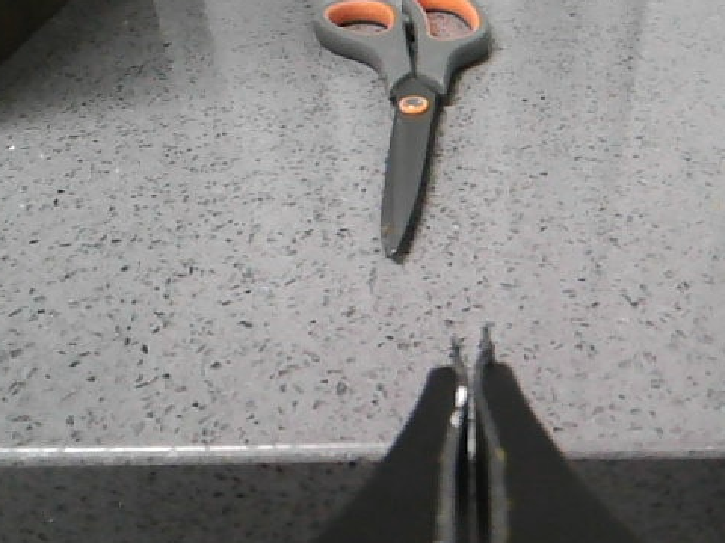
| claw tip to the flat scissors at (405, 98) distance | 18 centimetres |
